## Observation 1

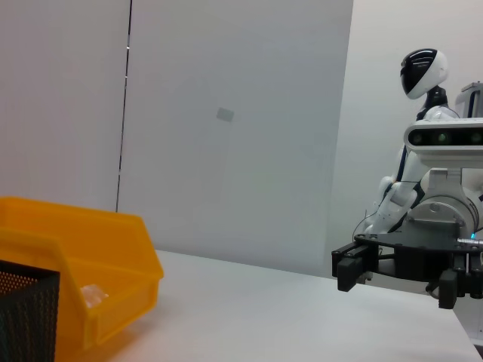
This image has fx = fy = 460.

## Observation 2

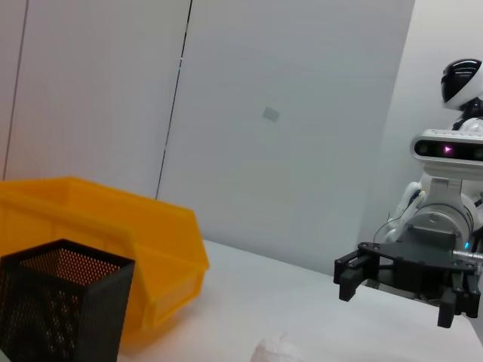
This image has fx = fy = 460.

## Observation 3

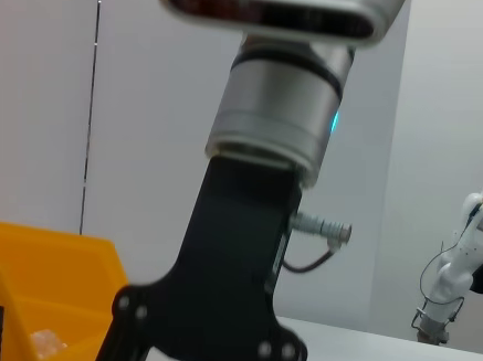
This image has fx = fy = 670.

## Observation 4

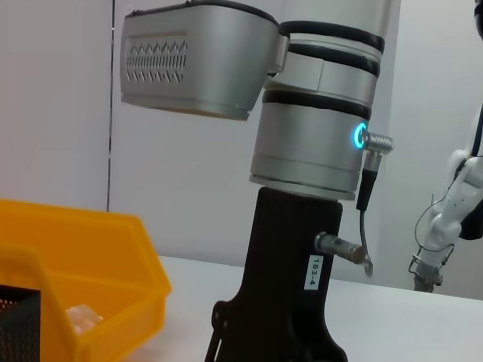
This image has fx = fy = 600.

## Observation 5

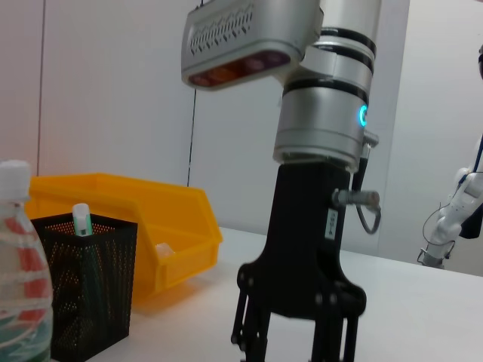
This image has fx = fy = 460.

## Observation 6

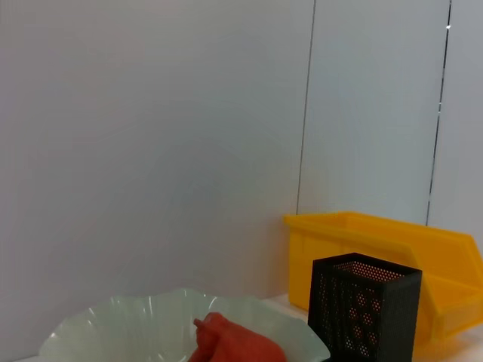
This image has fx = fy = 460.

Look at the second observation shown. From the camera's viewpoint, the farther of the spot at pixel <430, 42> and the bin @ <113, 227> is the spot at pixel <430, 42>.
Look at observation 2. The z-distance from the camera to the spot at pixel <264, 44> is 850 millimetres.
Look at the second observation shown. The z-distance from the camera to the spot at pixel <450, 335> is 654 millimetres.
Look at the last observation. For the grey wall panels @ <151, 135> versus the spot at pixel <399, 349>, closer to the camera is the spot at pixel <399, 349>.
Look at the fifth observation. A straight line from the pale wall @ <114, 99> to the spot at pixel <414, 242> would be 2090 millimetres long.
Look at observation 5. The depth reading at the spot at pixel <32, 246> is 259 millimetres.
